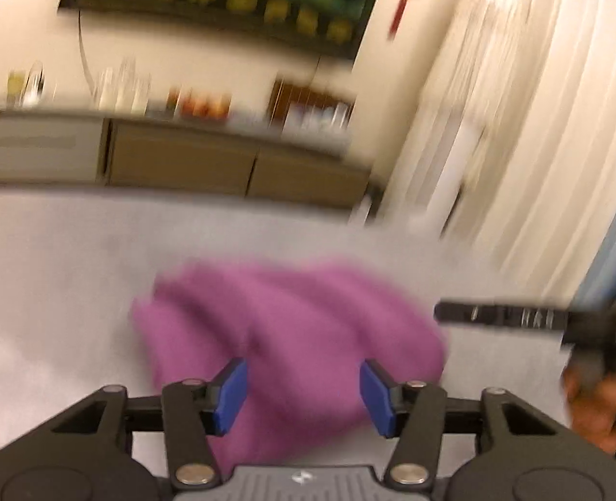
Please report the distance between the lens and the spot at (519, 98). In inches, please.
Roughly 63.8 in
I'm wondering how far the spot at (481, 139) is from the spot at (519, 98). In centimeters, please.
Roughly 35.2 cm
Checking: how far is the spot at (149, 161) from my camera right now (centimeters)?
Roughly 124.1 cm
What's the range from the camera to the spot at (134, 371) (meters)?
Roughly 0.226 m
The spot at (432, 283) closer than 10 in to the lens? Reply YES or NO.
NO
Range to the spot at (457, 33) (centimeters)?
Roughly 153.7 cm
